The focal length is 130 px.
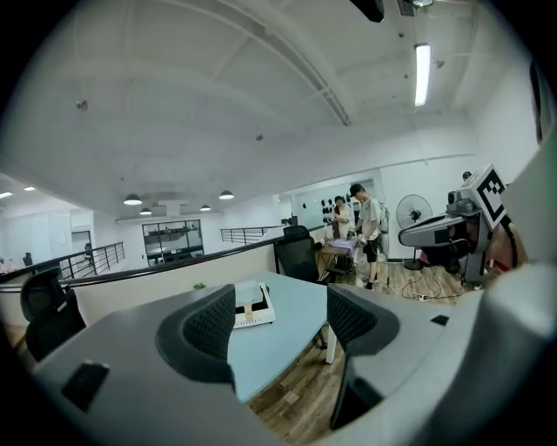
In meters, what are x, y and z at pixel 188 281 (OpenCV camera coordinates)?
(-0.673, 0.445, 0.794)

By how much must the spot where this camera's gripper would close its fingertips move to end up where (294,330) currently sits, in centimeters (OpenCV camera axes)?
(5.5, 44.2, 38.0)

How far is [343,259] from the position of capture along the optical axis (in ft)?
8.350

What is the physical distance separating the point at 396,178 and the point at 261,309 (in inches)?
134.73

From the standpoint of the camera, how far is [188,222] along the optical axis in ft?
20.281

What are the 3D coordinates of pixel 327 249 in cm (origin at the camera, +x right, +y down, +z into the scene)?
(69.5, 42.3, 185.4)

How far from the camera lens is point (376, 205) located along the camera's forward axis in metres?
1.647

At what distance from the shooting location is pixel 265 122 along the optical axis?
2776mm

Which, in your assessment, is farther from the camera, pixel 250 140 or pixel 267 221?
pixel 267 221

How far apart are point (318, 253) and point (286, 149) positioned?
3535 mm

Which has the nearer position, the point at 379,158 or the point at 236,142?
the point at 379,158

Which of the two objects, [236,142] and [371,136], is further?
[236,142]

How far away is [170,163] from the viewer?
325.3cm

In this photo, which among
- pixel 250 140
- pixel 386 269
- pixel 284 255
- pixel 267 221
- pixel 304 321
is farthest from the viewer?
pixel 267 221

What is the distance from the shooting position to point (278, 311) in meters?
0.639

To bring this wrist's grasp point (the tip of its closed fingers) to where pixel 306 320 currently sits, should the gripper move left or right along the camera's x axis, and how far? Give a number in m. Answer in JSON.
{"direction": "right", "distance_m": 0.119}

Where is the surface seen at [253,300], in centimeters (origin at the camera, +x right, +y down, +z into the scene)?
(-13.1, 38.5, 57.5)

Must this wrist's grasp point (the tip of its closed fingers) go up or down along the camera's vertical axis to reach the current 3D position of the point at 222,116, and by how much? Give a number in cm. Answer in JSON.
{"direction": "up", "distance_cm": 236.6}

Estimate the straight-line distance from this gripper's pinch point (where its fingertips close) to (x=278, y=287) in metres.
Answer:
0.928

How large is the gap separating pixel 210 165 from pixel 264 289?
4776mm

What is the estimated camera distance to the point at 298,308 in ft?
2.123

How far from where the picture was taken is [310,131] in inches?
130.09

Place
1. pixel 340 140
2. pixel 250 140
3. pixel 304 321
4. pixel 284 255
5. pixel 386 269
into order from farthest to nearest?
pixel 250 140 > pixel 340 140 > pixel 386 269 > pixel 284 255 > pixel 304 321

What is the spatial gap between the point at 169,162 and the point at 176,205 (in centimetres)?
274.2

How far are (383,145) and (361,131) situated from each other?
2.139ft

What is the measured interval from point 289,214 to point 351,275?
4064 mm

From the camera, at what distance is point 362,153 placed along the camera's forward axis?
2629 millimetres
